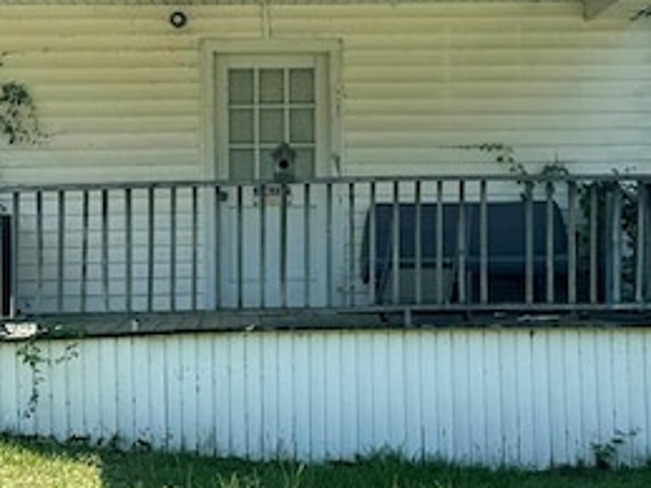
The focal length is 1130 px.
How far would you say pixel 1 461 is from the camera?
5.90 meters

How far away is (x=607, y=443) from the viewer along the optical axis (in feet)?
21.4

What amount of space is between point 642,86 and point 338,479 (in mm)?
4331

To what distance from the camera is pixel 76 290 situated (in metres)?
8.47

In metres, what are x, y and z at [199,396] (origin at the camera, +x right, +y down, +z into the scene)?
(-0.73, 0.88, 6.54)

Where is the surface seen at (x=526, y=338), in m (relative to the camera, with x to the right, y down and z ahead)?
(1.16, 0.54, 6.55)

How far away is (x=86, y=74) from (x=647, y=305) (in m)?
4.43

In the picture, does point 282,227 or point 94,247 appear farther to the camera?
point 94,247

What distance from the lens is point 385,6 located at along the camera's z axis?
843cm

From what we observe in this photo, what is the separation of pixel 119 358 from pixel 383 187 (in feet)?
8.46

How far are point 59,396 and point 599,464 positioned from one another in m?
3.14

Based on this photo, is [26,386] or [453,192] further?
[453,192]

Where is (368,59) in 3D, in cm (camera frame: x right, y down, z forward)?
(32, -140, 852)

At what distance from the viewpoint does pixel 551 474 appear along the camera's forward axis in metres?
6.34

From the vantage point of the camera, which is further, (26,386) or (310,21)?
(310,21)

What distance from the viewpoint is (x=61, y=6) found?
8.27m

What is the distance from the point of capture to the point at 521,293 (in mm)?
7284

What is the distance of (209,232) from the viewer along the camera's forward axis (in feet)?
27.7

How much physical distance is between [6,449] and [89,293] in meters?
2.46

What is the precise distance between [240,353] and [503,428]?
158 centimetres

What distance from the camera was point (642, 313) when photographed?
6582 millimetres
